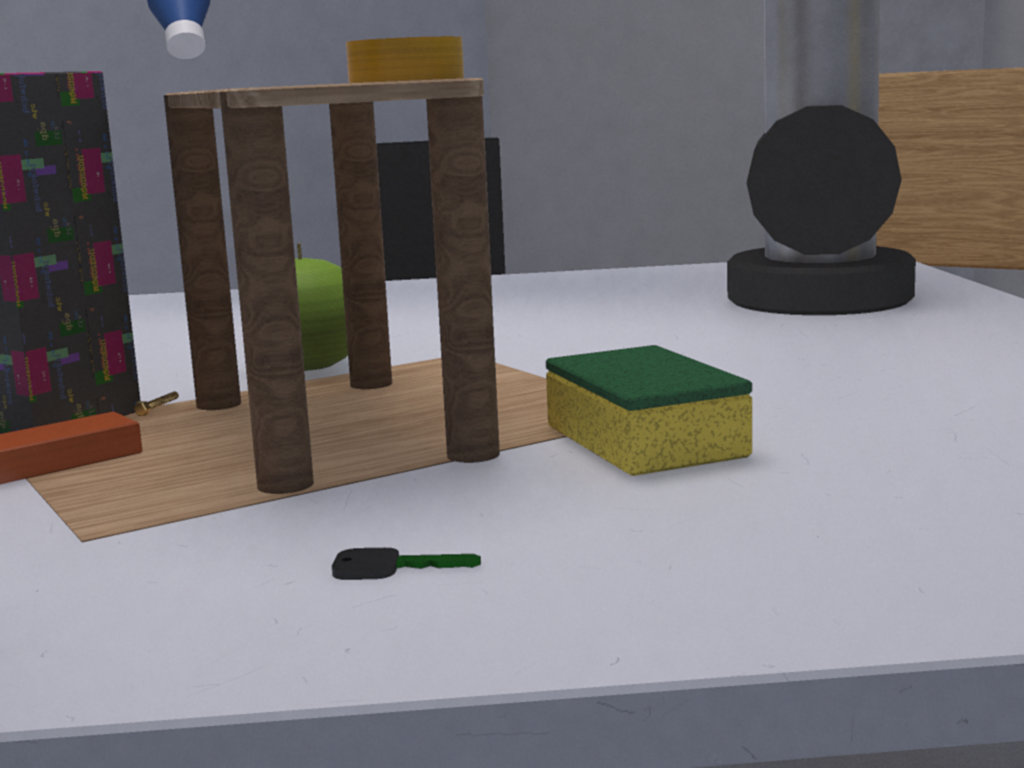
<question>I want to know how far the bolt located at (154, 403) is from the camera. (in millimeters) Reply in plain English.</question>
<answer>I'd say 728 mm.</answer>
<question>I want to know how far the sponge located at (650, 408) is from the camera. (in millimeters) Reply in plain English.</question>
<answer>I'd say 567 mm.</answer>
<question>I want to know how far the key located at (391, 562) is from the camera. (in millimeters) Reply in plain English.</question>
<answer>I'd say 473 mm.</answer>
<question>I want to know how far point (211, 311) is from the camera. (in millimeters) Reply in plain English.</question>
<answer>I'd say 713 mm.</answer>
<question>I want to know how far point (35, 539) is from the camera. (in millimeters) Reply in plain English.</question>
<answer>I'd say 526 mm.</answer>
<question>I want to know how far point (73, 94) is from the camera. (in millimeters) Reply in plain English.</question>
<answer>I'd say 673 mm.</answer>
<question>Distance between point (538, 144) and the bolt located at (154, 403) please
(in millimeters) Reply in plain English.</question>
<answer>Roughly 4030 mm in a straight line.</answer>
